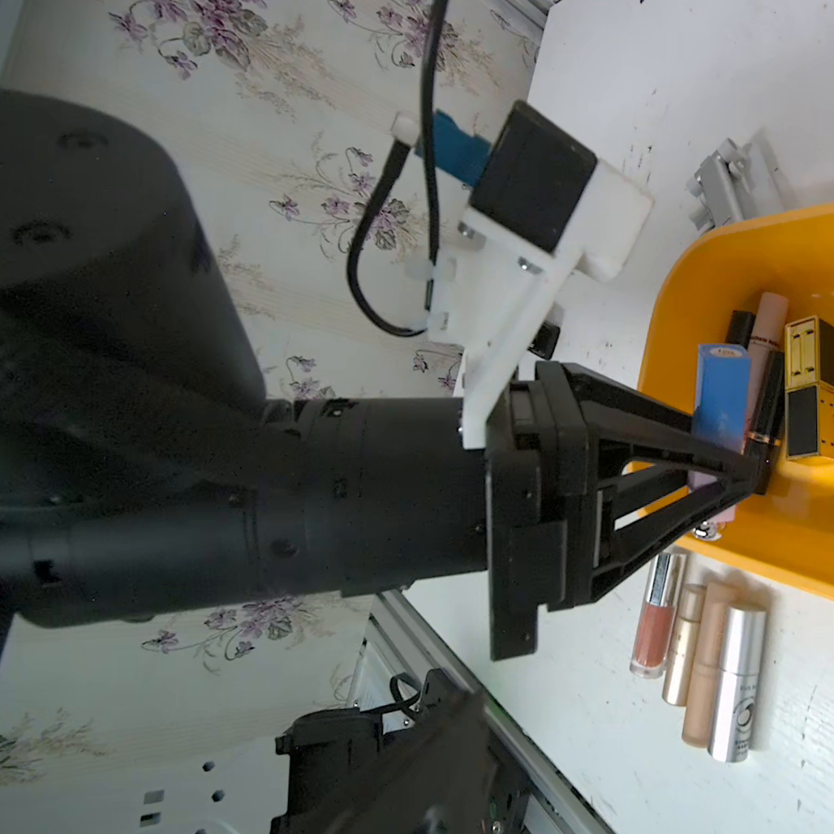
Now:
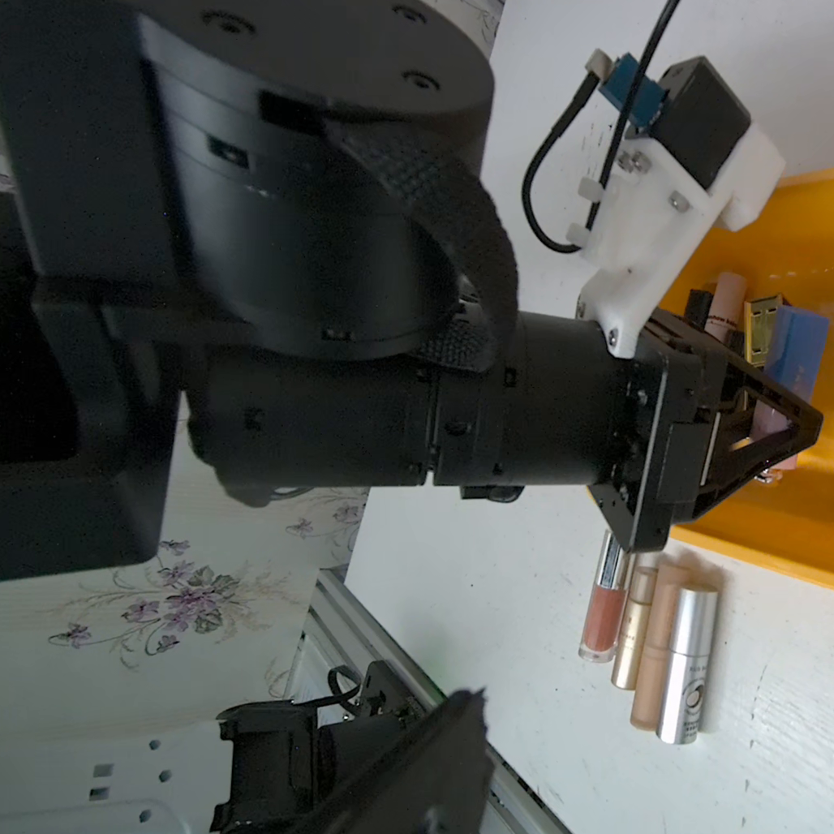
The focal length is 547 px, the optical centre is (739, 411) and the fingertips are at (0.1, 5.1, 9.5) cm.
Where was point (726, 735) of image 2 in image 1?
[777, 754]
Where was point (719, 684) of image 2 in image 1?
[769, 703]
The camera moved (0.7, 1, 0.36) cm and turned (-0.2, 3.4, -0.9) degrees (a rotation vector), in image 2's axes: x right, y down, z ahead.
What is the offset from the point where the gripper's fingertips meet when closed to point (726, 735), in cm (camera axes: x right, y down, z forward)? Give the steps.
Same point in image 1: (777, 754)
Lens distortion: small, but non-square pixels can throw off triangulation
Estimated depth ≈ 29.2 cm
Right of the camera ≈ -0.7 cm
Down from the camera ≈ 16.2 cm
Offset = (right, down, depth) - fingertips = (-0.7, 16.2, 29.2) - (0.1, 5.1, 9.5) = (-0.8, 11.1, 19.7) cm
Between the fingers? no
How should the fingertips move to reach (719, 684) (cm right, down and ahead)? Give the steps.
Same point in image 1: (769, 703)
Lens distortion: small, but non-square pixels can throw off triangulation
Estimated depth ≈ 30.1 cm
Right of the camera ≈ -1.1 cm
Down from the camera ≈ 14.0 cm
Offset = (right, down, depth) - fingertips = (-1.1, 14.0, 30.1) - (0.1, 5.1, 9.5) = (-1.2, 8.9, 20.6) cm
Between the fingers? no
